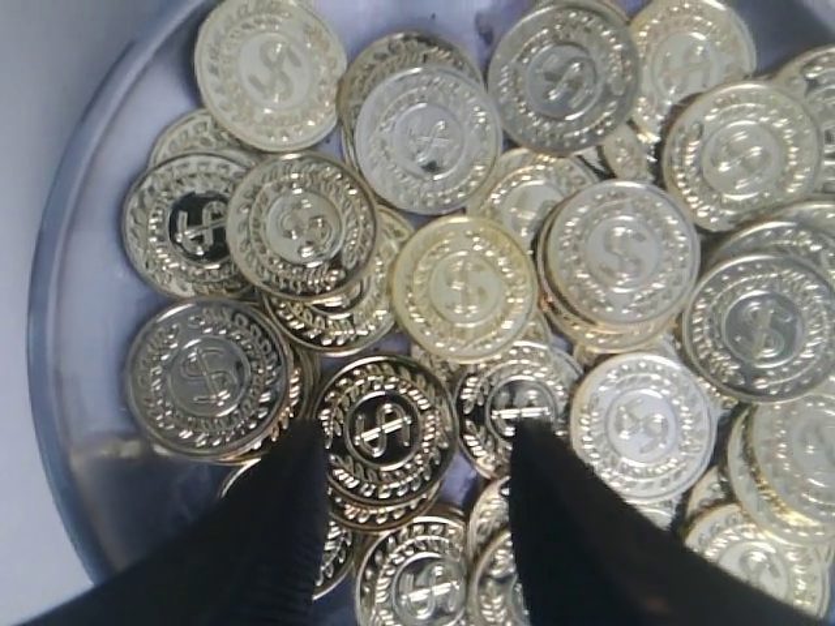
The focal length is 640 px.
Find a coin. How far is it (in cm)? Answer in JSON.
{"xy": [270, 61], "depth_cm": 14.1}
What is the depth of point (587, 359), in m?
0.15
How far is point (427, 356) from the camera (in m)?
0.15
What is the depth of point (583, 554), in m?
0.08
